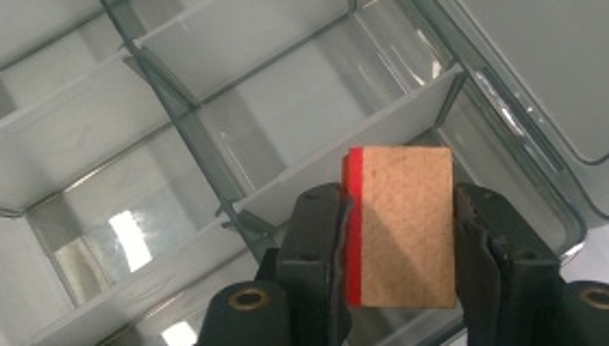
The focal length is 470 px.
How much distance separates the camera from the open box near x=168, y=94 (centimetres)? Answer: 12.9
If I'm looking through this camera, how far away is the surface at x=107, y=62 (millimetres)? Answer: 119
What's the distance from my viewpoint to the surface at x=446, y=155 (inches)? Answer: 3.4
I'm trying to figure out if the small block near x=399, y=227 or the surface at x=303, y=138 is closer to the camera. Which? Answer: small block near x=399, y=227
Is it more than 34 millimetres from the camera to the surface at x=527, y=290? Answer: yes
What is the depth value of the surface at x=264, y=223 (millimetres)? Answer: 125
